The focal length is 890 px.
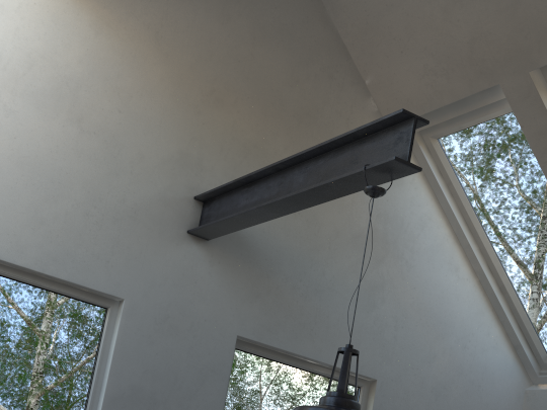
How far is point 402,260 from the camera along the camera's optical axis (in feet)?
18.3

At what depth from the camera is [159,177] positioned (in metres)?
4.73

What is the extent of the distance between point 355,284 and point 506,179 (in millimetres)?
1060

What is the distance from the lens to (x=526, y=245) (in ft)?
18.6

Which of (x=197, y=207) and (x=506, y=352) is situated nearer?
(x=197, y=207)

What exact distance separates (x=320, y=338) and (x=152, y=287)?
1094 mm

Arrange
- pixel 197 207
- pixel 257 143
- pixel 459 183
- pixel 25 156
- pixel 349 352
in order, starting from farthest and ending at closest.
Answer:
pixel 459 183
pixel 257 143
pixel 197 207
pixel 25 156
pixel 349 352

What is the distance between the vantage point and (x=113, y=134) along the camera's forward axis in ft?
15.2

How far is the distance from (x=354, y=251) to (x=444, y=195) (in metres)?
0.76

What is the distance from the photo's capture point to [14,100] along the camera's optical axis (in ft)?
14.2

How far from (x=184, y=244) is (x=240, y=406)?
0.94m

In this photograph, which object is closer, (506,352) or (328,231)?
(328,231)

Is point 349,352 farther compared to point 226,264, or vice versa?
point 226,264

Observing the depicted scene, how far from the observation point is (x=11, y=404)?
4.10 m

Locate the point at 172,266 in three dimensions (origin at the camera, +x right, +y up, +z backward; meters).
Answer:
(-0.52, -0.32, -4.66)

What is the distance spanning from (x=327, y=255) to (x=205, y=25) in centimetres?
145

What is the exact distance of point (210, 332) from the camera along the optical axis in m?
4.71

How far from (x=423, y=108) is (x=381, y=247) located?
82 centimetres

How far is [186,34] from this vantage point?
16.4 feet

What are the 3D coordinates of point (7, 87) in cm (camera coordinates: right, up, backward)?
(-129, 59, -433)

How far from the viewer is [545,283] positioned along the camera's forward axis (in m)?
5.70

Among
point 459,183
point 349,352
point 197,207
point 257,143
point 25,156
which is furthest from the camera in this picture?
point 459,183

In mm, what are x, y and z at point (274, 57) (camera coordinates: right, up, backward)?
(0, 831, -5318)
